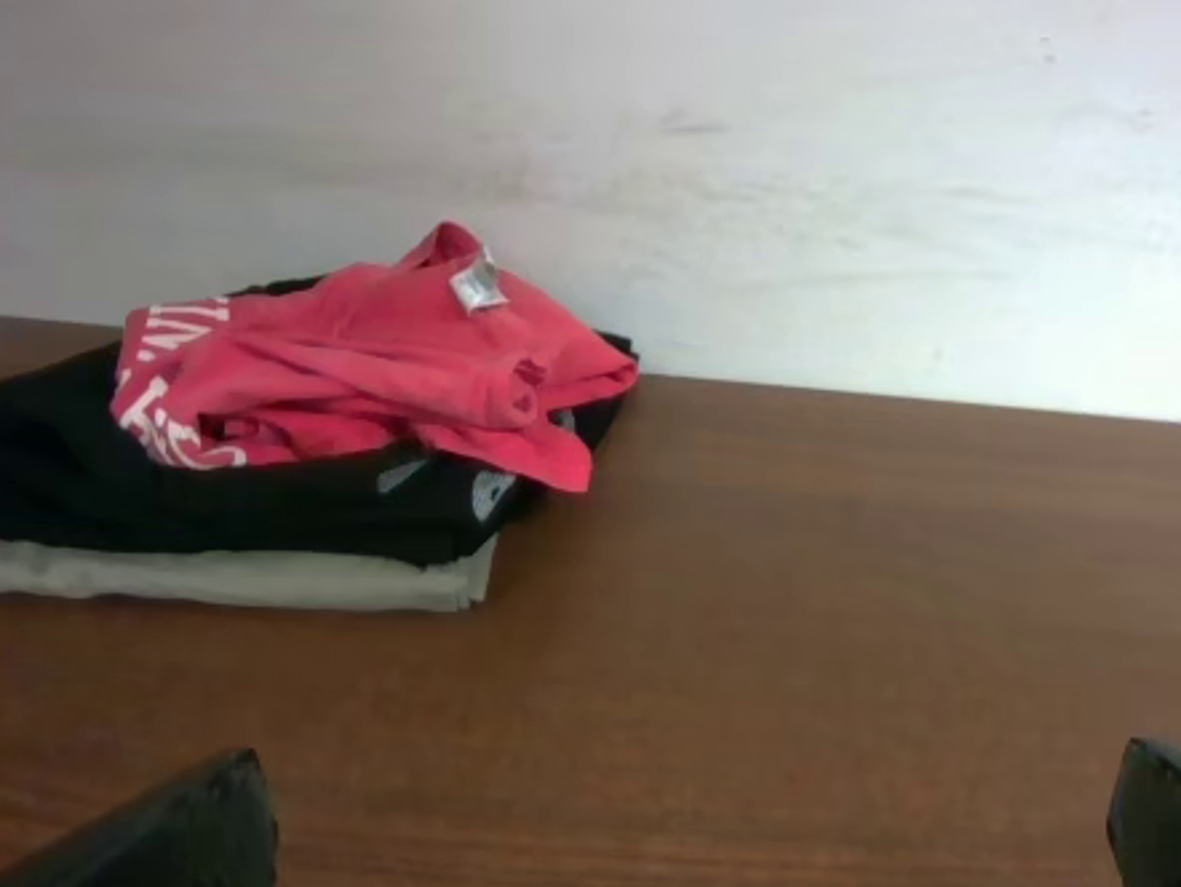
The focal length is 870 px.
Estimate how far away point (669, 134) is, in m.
0.556
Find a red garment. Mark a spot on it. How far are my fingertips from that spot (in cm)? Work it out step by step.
Where the fingertips would meet: pixel (691, 791), depth ≈ 9.5 cm
Red garment: pixel (351, 364), depth ≈ 40.0 cm
Forward = object depth - fingertip depth = 40.0 - 9.5 = 30.5 cm
Right of the fingertips ≈ -16.0 cm
Down from the fingertips ≈ -8.9 cm
Distance = √(forward² + right² + down²) = √(30.5² + (-16.0)² + (-8.9)²) = 35.6 cm
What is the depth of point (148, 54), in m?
0.551
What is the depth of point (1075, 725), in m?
0.355
